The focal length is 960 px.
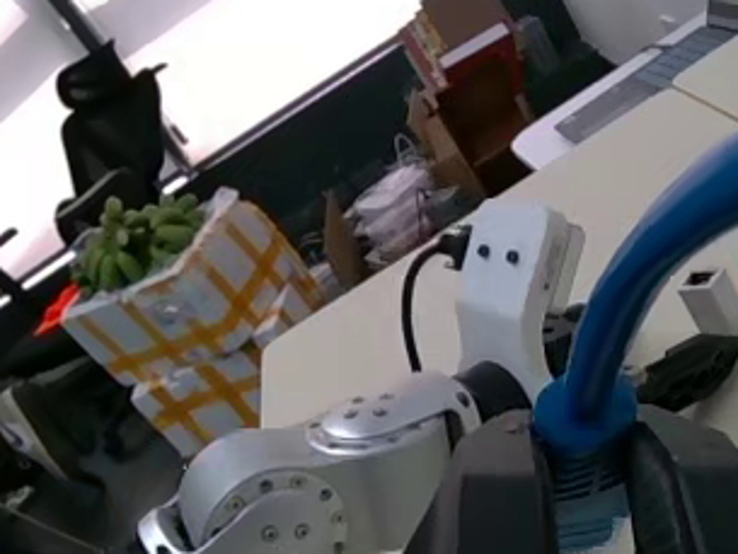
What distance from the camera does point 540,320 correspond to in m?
0.366

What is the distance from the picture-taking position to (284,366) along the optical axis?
2.412ft

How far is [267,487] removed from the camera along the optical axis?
32.0 cm

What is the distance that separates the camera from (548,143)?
1.255m

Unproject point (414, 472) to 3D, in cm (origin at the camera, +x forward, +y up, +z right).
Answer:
(33.9, -7.0, 1.7)

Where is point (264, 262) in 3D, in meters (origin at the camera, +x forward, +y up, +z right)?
(1.458, 0.019, -0.151)

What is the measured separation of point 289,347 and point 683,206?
696 mm

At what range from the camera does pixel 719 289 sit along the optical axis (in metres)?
0.416

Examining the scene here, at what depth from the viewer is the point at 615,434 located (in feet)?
0.299

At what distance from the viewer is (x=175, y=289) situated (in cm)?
133.7

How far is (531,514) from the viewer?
0.073 meters

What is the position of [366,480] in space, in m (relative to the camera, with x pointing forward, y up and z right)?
(0.331, -0.071, -0.001)

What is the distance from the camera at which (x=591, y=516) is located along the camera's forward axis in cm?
9.7
